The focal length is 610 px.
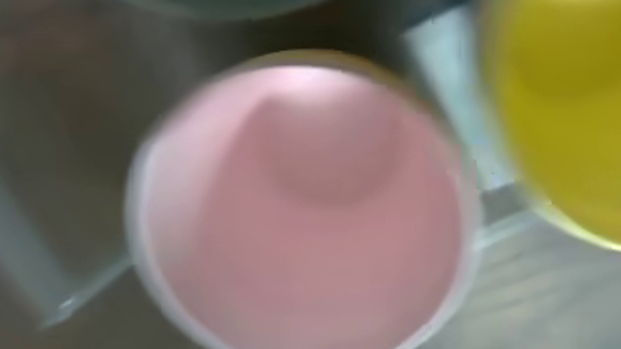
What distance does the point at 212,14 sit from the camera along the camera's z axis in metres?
0.168

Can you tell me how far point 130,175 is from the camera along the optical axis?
0.863ft

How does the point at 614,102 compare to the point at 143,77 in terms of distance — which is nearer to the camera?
the point at 614,102

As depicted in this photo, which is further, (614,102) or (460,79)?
(460,79)

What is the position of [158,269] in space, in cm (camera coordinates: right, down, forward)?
(-3.8, 2.4, 15.8)

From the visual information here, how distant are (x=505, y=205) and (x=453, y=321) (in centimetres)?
6.0

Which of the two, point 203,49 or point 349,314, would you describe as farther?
point 203,49

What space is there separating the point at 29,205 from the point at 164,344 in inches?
3.35

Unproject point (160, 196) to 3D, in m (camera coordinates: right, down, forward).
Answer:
(-0.038, 0.006, 0.161)

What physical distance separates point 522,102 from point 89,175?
179 mm

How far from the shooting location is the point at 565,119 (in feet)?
0.581

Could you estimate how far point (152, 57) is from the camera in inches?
9.66

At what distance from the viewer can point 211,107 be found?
161 mm

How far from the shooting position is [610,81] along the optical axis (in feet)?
0.598

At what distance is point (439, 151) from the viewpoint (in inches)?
5.85

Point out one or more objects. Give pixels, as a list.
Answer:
- pink cup (301, 211)

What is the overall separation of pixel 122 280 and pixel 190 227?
124 mm

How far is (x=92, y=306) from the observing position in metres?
0.287
